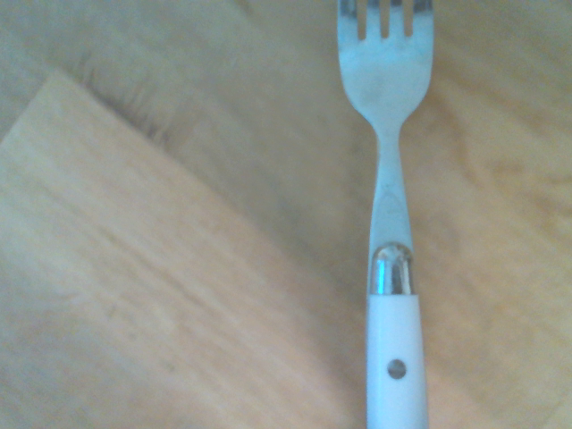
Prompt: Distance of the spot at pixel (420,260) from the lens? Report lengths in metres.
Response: 0.169

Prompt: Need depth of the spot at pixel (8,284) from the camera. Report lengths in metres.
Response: 0.178

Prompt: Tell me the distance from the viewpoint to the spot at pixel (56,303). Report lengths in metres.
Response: 0.176

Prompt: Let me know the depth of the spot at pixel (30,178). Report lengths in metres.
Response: 0.180

